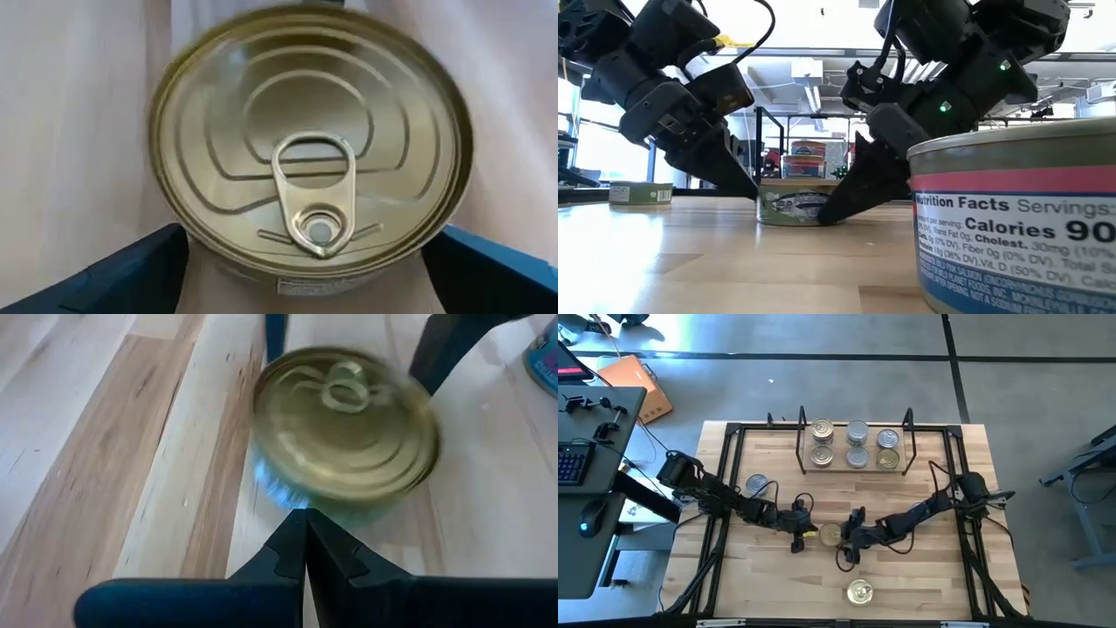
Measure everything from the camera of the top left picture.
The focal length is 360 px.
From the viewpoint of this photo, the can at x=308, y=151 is 9.1 centimetres away.
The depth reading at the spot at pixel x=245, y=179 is 8.7 centimetres.
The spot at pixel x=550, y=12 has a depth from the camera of 16.8 centimetres.
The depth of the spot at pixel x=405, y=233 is 8.1 centimetres.
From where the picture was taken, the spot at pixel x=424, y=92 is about 9.6 centimetres away.
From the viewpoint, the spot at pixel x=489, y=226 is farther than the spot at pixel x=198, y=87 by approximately 2.1 centimetres.
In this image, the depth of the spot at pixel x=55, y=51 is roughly 15.5 centimetres.
